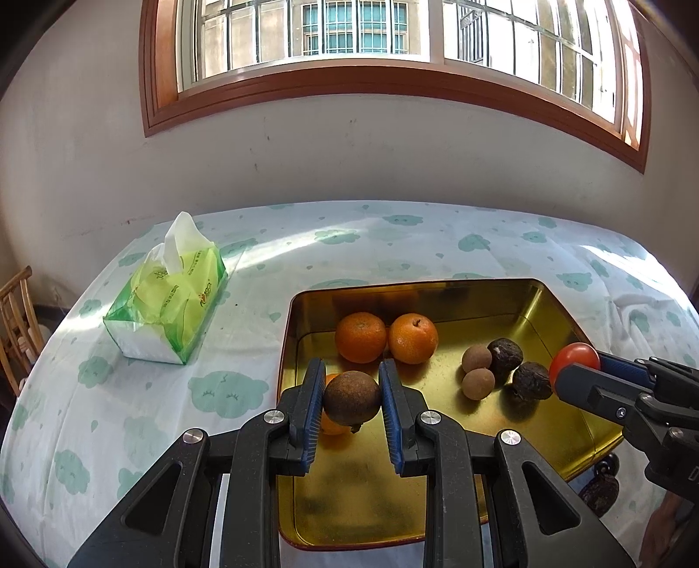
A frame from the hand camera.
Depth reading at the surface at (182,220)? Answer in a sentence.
Judging by eye, the surface at (182,220) is 21.7 cm from the camera.
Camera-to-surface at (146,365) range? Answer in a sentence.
Measured from the camera, the surface at (146,365) is 20.2 cm away.
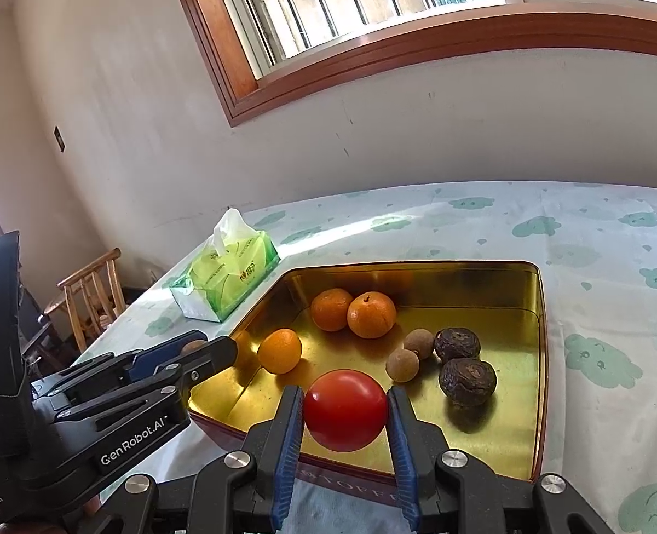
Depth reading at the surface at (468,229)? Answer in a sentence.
Judging by eye, the surface at (468,229) is 39.0 cm from the camera.
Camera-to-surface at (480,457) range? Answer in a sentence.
Measured from the camera, the surface at (480,457) is 16.0 cm away.
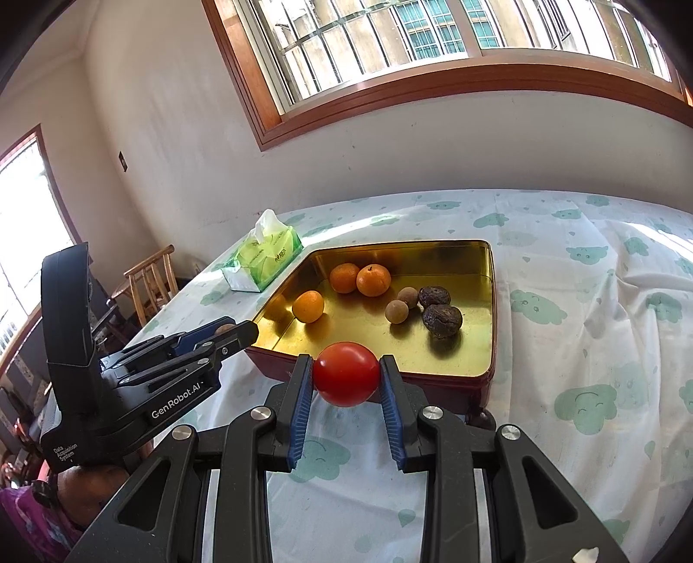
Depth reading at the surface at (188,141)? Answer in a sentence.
Judging by eye, the surface at (188,141) is 100.1 cm from the camera.
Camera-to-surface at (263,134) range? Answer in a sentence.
Measured from the camera, the surface at (263,134) is 78.9 cm away.
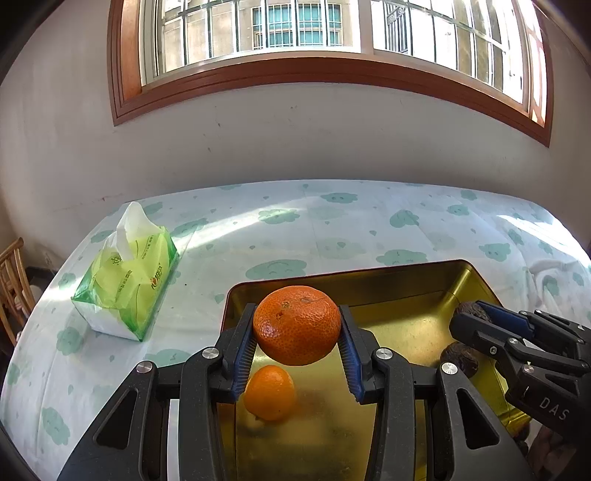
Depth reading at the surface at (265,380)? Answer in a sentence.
Judging by eye, the surface at (265,380) is 13.0 cm from the camera.
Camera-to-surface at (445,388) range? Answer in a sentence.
Measured from the camera, the surface at (445,388) is 5.4 cm away.
